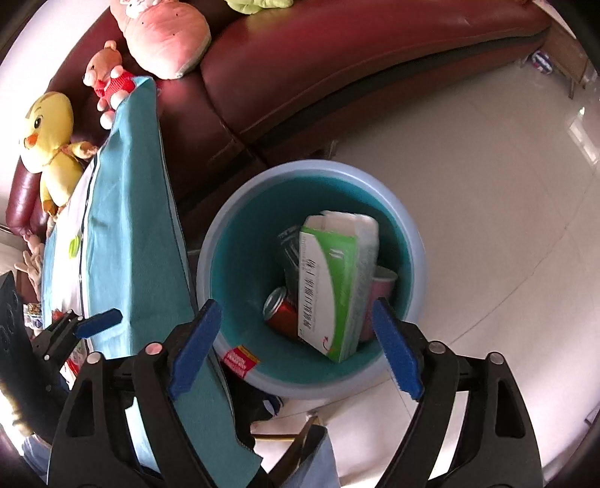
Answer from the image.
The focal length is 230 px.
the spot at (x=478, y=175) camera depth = 522 mm.
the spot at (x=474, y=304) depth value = 462 mm.
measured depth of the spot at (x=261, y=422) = 578 mm.
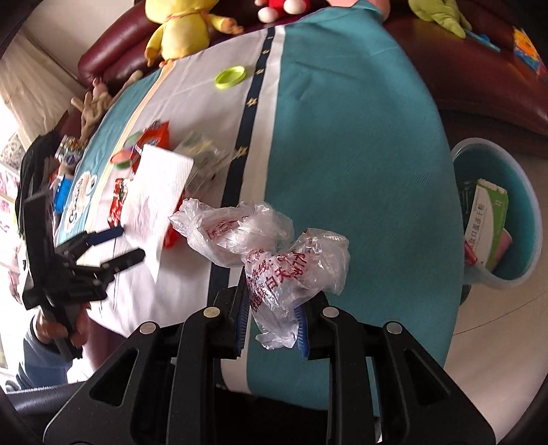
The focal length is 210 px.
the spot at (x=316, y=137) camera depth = 202 mm.
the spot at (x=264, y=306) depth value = 90 mm.
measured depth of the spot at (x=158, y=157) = 212 mm.
